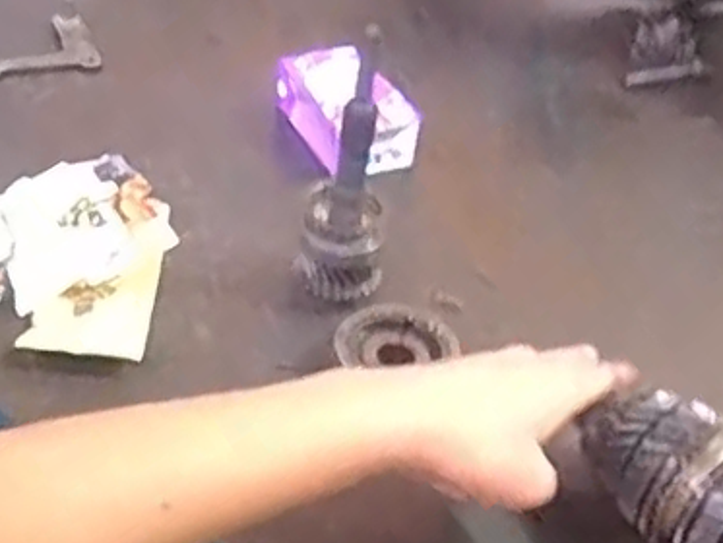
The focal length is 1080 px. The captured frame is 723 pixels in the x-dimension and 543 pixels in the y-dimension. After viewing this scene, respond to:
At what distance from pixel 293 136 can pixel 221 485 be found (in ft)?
1.45

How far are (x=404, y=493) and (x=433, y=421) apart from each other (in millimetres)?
126

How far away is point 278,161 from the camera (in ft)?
2.56

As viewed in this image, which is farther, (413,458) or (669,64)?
(669,64)

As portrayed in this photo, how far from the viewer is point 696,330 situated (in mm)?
690

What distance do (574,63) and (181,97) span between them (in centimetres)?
34.6

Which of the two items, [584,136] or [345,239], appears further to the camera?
[584,136]

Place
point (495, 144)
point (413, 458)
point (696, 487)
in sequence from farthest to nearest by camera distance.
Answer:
1. point (495, 144)
2. point (696, 487)
3. point (413, 458)

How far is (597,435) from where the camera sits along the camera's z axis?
0.54 metres

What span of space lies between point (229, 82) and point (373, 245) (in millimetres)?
279

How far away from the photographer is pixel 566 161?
842 mm

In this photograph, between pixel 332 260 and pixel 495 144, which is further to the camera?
pixel 495 144

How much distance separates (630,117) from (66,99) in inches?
17.54

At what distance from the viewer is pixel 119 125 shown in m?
0.77

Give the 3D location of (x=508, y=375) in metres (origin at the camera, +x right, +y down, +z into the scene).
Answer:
(0.067, 0.048, 0.502)

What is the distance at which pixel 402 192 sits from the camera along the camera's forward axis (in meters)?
0.76

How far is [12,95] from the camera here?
805mm

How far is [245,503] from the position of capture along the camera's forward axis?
41.0 cm

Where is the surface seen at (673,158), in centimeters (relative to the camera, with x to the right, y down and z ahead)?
(23.8, -8.7, 84.6)

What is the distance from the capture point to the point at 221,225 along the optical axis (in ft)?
2.33

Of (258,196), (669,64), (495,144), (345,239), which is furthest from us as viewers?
(669,64)

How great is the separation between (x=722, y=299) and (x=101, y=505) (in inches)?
18.75

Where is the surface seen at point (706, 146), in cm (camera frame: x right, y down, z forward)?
(26.7, -9.7, 85.9)
